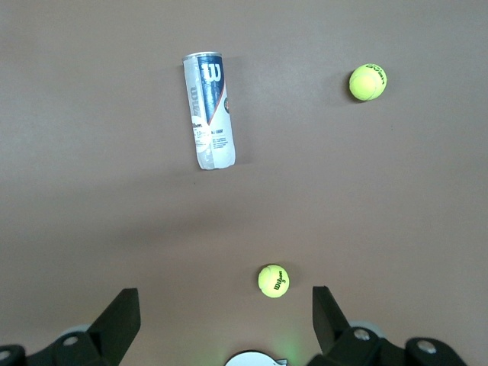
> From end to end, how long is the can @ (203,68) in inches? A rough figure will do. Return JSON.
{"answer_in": 8}
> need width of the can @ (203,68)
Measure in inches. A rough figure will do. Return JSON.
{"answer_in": 3}
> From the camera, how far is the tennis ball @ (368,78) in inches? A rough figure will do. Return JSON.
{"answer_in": 21}
